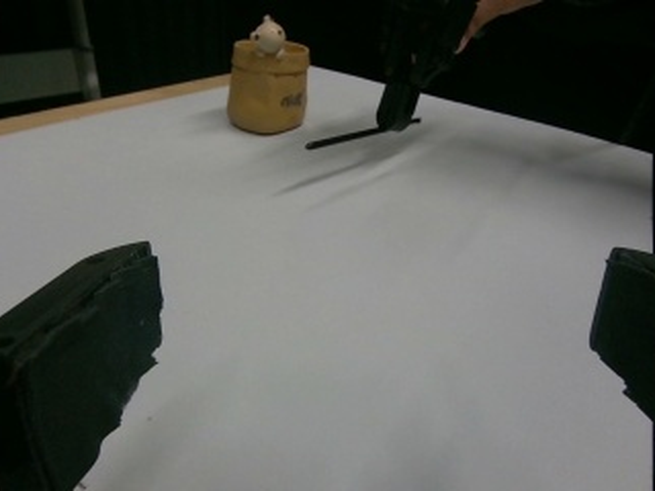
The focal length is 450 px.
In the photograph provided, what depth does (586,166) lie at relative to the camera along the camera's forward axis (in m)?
0.474

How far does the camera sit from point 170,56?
2.509 metres

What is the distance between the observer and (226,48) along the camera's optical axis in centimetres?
277.4

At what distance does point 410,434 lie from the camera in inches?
7.23

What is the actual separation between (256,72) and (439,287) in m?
0.276

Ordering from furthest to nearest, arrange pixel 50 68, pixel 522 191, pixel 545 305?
1. pixel 50 68
2. pixel 522 191
3. pixel 545 305

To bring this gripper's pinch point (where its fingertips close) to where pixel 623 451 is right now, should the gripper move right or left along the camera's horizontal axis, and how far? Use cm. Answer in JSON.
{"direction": "right", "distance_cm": 11.5}

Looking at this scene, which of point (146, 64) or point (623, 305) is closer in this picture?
point (623, 305)

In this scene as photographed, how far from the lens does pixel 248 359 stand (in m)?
0.209

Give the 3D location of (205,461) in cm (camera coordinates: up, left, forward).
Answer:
(-8.1, 4.5, 16.6)

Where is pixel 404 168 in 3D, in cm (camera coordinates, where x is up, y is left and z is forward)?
(7.2, -7.2, 41.6)

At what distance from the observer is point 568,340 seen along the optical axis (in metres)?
0.241

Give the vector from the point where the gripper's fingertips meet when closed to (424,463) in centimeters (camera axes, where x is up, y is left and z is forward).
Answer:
(-7.8, -2.7, 6.0)

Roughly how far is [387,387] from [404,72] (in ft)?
0.907

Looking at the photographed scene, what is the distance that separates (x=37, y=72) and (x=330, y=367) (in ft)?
6.050

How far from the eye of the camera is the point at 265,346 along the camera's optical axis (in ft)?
0.710

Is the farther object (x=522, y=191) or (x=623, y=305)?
(x=522, y=191)

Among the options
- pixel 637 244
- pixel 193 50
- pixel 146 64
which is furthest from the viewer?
pixel 193 50

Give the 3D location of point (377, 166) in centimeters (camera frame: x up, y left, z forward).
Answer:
(7.3, -4.7, 41.3)

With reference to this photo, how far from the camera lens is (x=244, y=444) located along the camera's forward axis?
0.567 feet

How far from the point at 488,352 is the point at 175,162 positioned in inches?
11.32

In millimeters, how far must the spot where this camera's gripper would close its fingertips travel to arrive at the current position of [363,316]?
132

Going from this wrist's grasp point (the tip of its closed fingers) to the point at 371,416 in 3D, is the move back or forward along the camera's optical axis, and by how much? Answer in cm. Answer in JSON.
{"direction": "forward", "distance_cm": 7.6}

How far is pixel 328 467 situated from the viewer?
6.64 inches

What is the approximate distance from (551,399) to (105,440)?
19.3 cm

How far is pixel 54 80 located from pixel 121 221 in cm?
171.2
